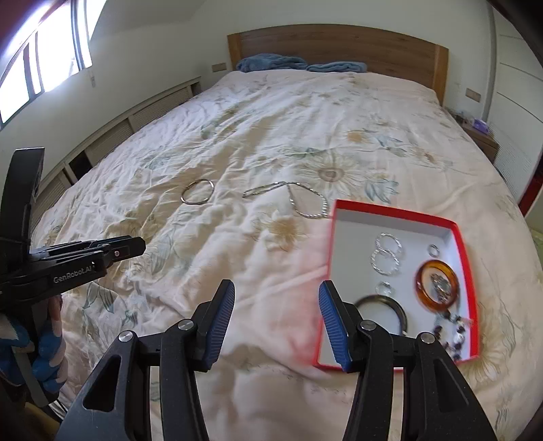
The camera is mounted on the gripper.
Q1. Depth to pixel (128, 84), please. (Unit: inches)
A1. 39.8

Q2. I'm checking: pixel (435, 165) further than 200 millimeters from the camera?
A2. yep

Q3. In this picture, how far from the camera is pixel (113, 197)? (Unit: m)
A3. 0.415

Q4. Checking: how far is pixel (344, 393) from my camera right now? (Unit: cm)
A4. 15.8

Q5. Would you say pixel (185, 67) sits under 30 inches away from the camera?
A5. nope

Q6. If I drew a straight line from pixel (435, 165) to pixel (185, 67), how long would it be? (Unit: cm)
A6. 224.6

